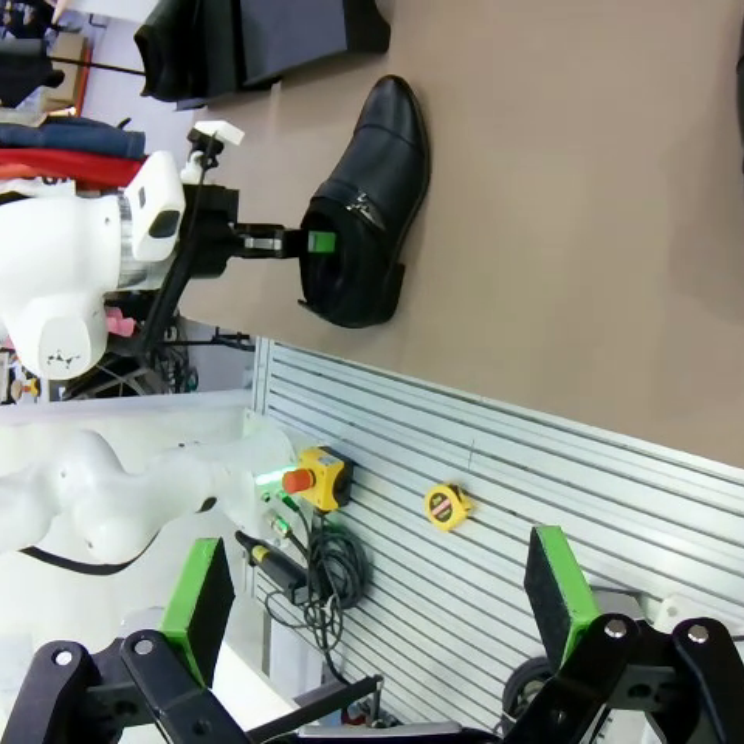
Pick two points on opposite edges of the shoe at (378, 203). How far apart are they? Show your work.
True span ≈ 10.2 cm
Edges: (318, 188), (415, 213)
Span in the image = √((415 − 318)² + (213 − 188)²) = 100 px
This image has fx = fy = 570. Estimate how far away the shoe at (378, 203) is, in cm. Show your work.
Depth = focal length × true span ÷ span in the image = 570 × 10.2 ÷ 100 = 58.1 cm
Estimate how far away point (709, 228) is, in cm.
36.1
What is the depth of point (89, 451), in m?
0.75
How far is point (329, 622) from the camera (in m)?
0.90
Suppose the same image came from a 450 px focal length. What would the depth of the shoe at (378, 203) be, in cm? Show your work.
Depth = focal length × true span ÷ span in the image = 450 × 10.2 ÷ 100 = 45.9 cm
